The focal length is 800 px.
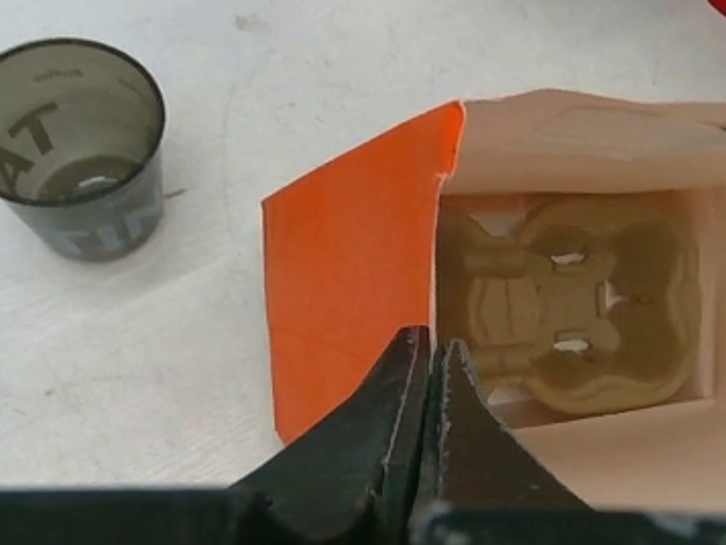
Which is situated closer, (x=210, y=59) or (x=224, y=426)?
(x=224, y=426)

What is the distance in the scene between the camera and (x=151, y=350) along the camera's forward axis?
1.390 ft

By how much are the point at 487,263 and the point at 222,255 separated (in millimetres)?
148

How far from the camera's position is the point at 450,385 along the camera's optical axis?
0.112m

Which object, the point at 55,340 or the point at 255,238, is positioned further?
the point at 255,238

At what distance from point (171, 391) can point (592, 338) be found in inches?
8.46

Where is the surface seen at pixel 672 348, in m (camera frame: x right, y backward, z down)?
(0.158, -0.394, 0.039)

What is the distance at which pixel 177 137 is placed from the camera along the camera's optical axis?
1.559 ft

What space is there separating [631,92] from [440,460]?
0.487 meters

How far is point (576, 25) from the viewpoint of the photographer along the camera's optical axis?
53.8 centimetres

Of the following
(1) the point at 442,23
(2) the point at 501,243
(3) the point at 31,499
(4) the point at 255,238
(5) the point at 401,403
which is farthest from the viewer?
(1) the point at 442,23

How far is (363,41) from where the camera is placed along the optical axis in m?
0.516

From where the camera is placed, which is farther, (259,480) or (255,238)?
(255,238)

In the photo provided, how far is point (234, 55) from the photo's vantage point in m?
0.502

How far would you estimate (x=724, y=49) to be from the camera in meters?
0.543

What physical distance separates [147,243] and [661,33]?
373 millimetres

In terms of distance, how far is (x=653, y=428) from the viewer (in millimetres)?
381

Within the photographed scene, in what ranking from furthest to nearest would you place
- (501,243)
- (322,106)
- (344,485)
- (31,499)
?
(322,106) → (501,243) → (344,485) → (31,499)

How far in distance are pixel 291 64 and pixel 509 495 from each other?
457mm

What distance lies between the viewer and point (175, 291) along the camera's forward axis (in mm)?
438

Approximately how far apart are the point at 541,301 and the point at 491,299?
1.07 inches

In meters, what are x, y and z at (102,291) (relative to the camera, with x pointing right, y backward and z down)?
(-0.134, -0.434, 0.010)

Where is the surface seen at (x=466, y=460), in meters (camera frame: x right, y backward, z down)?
(0.011, -0.086, 0.020)
